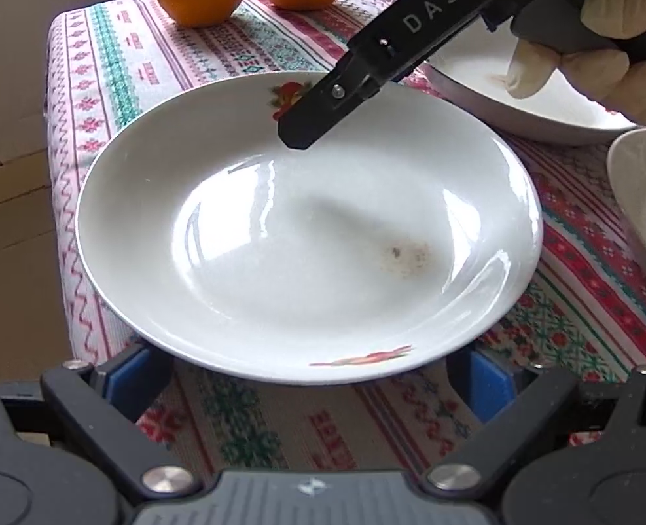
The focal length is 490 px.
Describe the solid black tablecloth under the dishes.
The tablecloth isn't solid black; it is light-colored with red, green and blue patterned stripes.
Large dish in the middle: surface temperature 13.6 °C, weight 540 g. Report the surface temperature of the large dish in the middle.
13.6 °C
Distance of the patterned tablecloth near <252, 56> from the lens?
0.329m
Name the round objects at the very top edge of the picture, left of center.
They look like oranges or similar orange-colored fruit.
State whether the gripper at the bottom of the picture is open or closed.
The gripper is open, with its two jaws spread apart.
